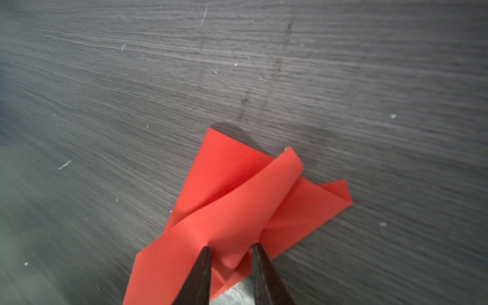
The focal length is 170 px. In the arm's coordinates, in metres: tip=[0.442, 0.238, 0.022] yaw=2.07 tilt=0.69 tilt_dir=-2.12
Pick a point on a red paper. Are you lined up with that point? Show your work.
Red paper: at (232, 200)
Where the gripper would land if lowered straight down: (232, 252)
Offset right in the image ~ 0.003 m
Offset up in the image ~ 0.027 m
Image right, in the arm's axes = (cos(yaw), sin(yaw)) = (cos(2.07), sin(2.07)) = (-0.479, 0.878)
Image up, in the arm's axes = (-sin(yaw), cos(yaw)) = (-0.878, -0.479)
Move = offset right * image right + offset up * image up = 0.003 * (-0.479, 0.878) + 0.027 * (-0.878, -0.479) = (-0.025, -0.010) m
New position = tip + move = (0.442, 0.238) + (-0.025, -0.010) = (0.417, 0.228) m
Distance to move = sqrt((-0.025)**2 + (-0.010)**2) = 0.027 m
Lined up (within 0.02 m)? 0.027 >= 0.02, so no
